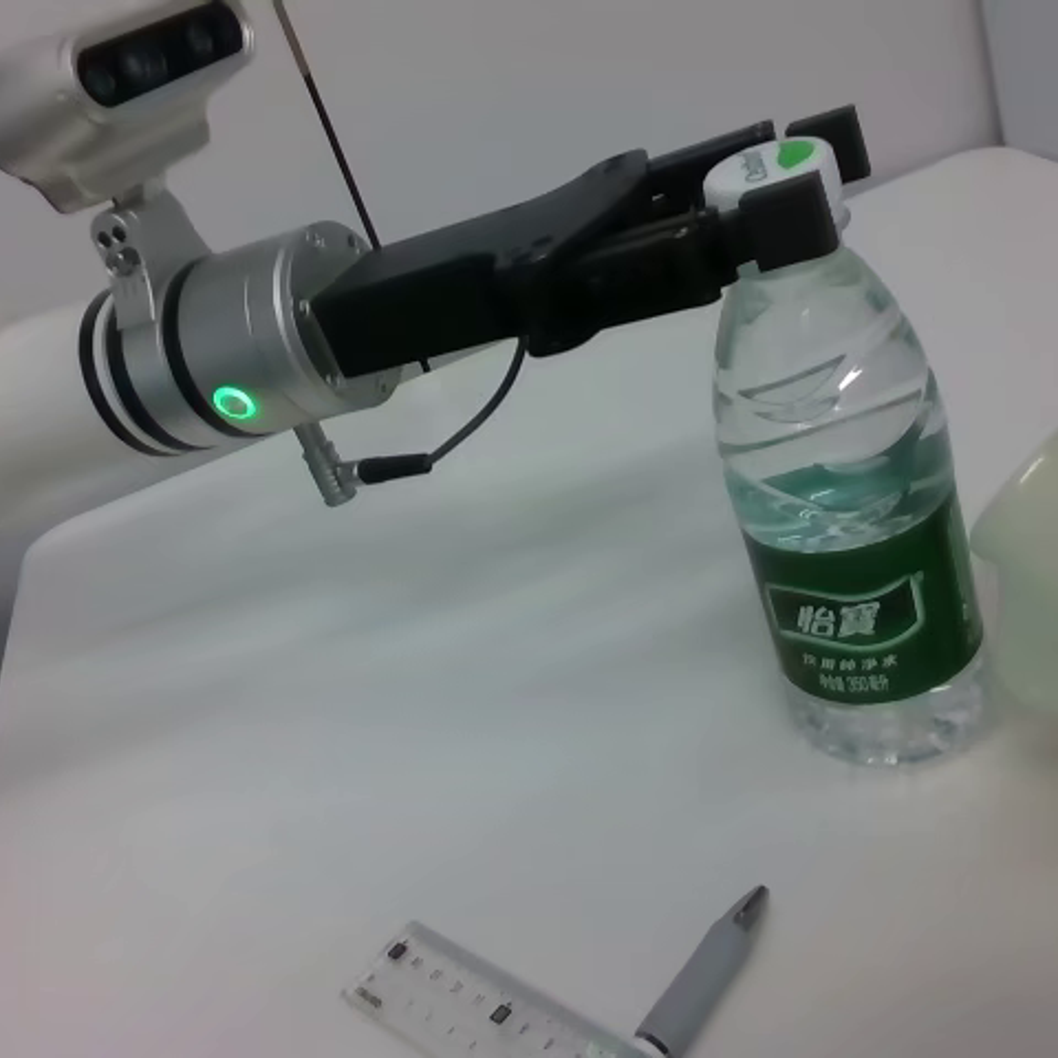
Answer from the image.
If the photo were rotated a quarter turn clockwise, would the bottle at (832, 419) end up nearer the top or bottom? Bottom.
Suppose a toy car drives from the bottle at (832, 419) straight to the photo's right side. Does it have to cross the middle of the photo? No.
